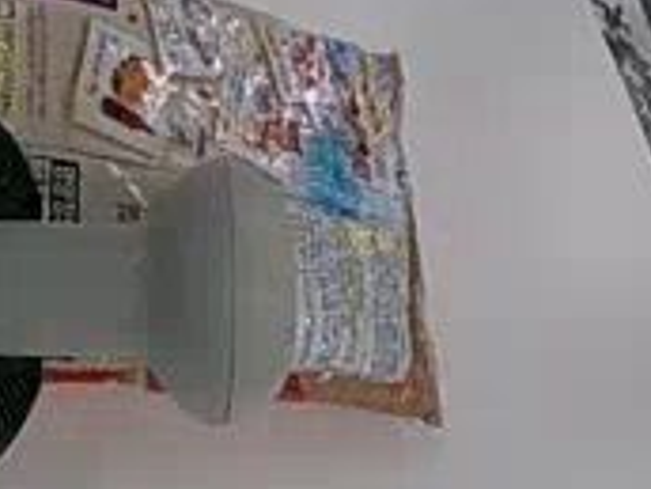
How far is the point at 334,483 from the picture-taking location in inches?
12.62

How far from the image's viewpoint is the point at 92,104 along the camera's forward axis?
9.88 inches

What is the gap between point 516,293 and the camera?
0.451 metres

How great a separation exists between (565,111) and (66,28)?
404 millimetres

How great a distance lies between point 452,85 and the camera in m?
0.499

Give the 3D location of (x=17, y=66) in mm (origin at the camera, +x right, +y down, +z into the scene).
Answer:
(-92, -53, 243)

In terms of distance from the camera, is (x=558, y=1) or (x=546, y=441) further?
(x=558, y=1)

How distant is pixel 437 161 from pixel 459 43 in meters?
0.106

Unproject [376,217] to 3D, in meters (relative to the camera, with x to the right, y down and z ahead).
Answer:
(0.020, -0.010, 0.330)

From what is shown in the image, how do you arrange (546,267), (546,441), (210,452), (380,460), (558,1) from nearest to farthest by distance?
(210,452)
(380,460)
(546,441)
(546,267)
(558,1)

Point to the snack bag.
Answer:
[334,134]

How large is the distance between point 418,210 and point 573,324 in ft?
0.398

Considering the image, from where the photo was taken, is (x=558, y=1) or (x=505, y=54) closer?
(x=505, y=54)

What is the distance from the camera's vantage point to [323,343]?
288 millimetres

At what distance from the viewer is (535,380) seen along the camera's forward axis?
0.429 m

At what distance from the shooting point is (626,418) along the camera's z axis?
0.467 metres

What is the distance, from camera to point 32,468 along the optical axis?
0.248 meters

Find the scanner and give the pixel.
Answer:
(225, 293)

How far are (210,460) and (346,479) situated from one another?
0.063 meters
